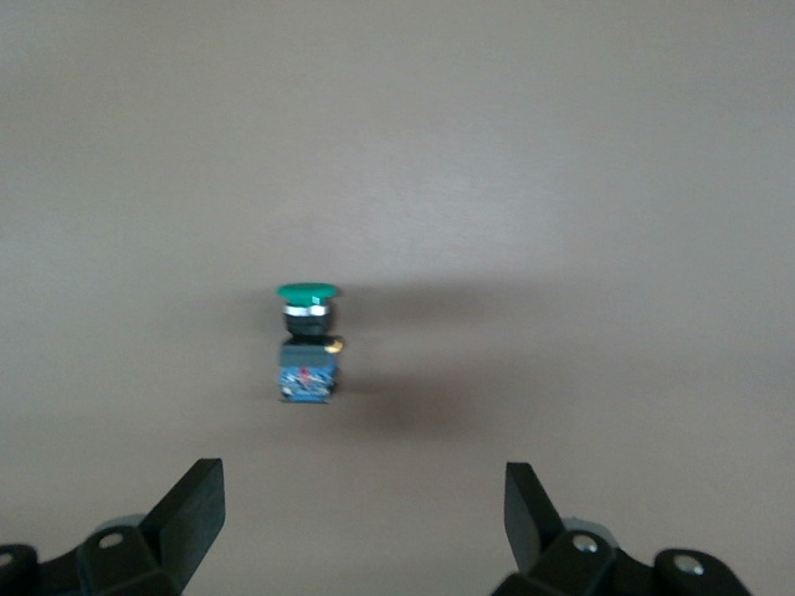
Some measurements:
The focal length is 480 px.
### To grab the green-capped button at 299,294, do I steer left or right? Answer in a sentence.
With respect to the fingers, the green-capped button at 299,294 is located on the left.

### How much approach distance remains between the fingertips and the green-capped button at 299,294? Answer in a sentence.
Along the tool axis, the green-capped button at 299,294 sits beyond the tool tip by 16.1 centimeters.

